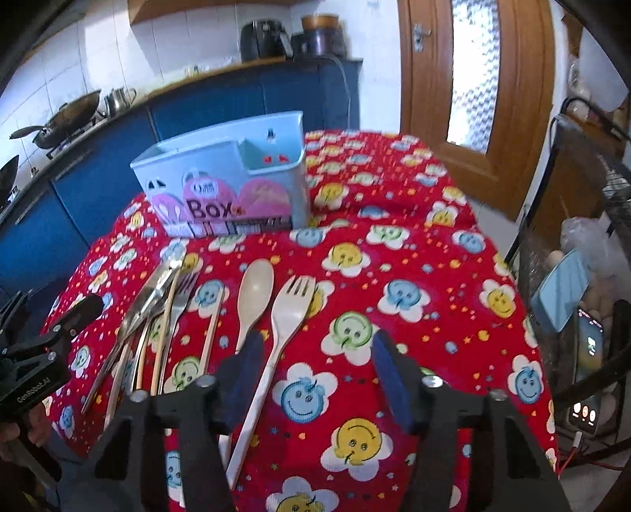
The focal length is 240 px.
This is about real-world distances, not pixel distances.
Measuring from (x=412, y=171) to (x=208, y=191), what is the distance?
0.895ft

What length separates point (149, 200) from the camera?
224mm

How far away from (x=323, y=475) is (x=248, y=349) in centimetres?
8.6

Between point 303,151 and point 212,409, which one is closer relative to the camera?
point 212,409

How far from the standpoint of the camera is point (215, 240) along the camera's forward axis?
9.66 inches

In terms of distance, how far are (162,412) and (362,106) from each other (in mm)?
1702

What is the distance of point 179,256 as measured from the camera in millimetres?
212

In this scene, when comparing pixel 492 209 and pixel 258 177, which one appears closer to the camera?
pixel 258 177

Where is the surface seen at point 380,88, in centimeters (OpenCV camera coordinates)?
(39.0, -112.6, 111.6)

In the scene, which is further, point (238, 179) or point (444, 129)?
point (444, 129)

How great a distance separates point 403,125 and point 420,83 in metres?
0.314

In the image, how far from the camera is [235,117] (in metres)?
0.749

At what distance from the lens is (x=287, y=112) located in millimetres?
925

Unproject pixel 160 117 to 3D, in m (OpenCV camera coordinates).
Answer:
(-0.495, -0.496, 0.529)

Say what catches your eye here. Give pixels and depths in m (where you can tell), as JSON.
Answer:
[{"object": "wooden door", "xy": [473, 78]}, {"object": "wire rack", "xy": [555, 145]}, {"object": "red smiley-flower cloth", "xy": [414, 275], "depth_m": 0.187}, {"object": "cream spoon", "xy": [254, 291], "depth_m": 0.184}]

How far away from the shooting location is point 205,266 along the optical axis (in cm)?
22.0

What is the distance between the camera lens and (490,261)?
7.37 inches

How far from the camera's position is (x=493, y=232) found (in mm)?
1060
